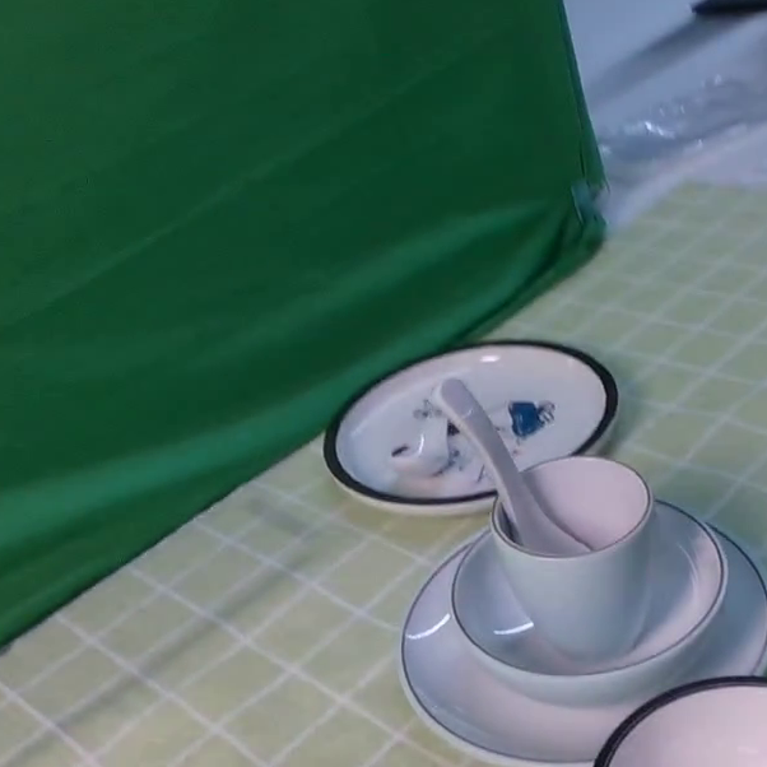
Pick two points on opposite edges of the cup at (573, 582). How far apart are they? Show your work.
Actual span ~ 9.1 cm
Endpoints: (573, 456), (573, 658)
Span in pixels = 658 - 456 = 202 px
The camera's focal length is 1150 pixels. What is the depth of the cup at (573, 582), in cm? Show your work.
Distance = focal length * actual span / span in pixels = 1150 * 9.1 / 202 = 51.8 cm
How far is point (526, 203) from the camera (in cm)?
91.0
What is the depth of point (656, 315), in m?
0.85
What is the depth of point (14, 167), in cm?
62.2
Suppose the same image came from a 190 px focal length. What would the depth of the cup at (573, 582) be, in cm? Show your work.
Distance = focal length * actual span / span in pixels = 190 * 9.1 / 202 = 8.6 cm
